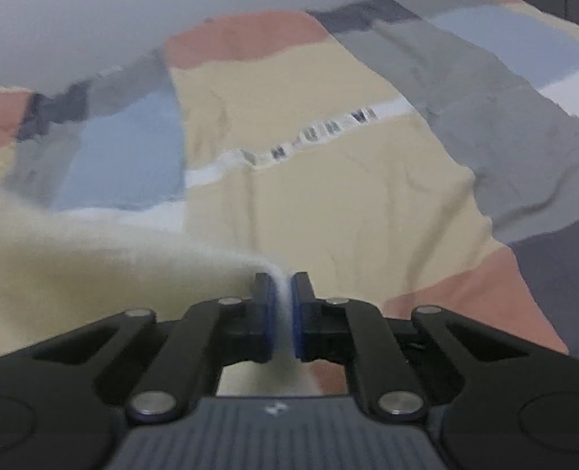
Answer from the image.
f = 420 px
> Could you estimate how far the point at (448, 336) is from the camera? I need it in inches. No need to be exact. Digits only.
3
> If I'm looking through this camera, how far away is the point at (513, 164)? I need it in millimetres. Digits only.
311
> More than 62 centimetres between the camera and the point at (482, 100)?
no
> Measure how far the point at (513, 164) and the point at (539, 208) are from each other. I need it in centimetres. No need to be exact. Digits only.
5
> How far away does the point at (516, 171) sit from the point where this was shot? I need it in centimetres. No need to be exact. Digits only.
31
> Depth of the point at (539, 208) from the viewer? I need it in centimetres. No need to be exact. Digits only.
27
